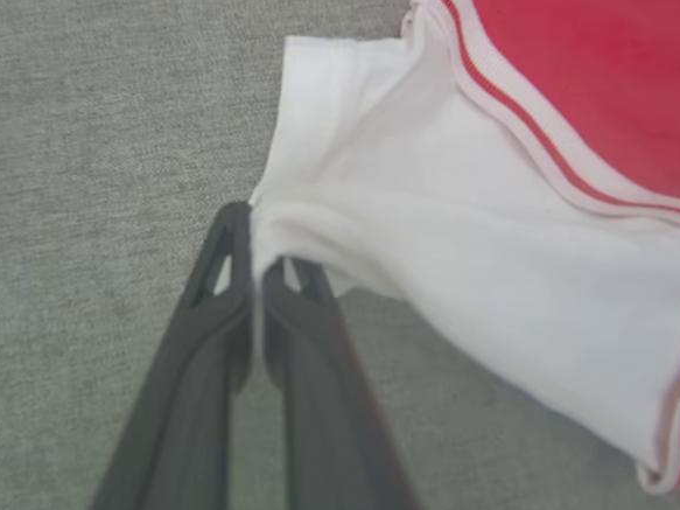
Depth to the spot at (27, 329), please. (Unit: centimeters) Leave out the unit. 13.2
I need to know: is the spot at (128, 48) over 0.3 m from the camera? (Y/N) N
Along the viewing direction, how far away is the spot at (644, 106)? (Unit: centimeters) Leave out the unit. 16.9
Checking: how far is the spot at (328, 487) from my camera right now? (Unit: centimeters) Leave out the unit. 6.4
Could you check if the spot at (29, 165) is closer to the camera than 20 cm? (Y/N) Y
